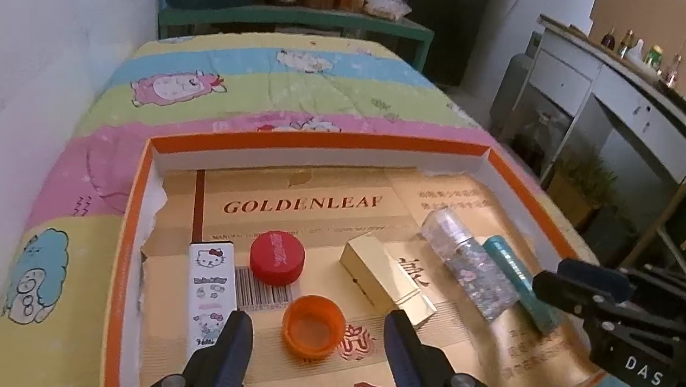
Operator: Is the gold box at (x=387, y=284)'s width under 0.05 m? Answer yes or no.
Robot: Yes.
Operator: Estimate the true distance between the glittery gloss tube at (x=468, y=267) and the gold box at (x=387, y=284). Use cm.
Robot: Straight line: 6 cm.
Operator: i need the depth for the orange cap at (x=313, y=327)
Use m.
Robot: It's 0.16 m away.
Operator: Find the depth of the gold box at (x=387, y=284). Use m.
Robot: Roughly 0.17 m.
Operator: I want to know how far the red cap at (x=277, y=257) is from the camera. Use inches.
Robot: It's roughly 7 in from the lens.
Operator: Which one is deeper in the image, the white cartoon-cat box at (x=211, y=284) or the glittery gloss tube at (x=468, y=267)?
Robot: The glittery gloss tube, by depth.
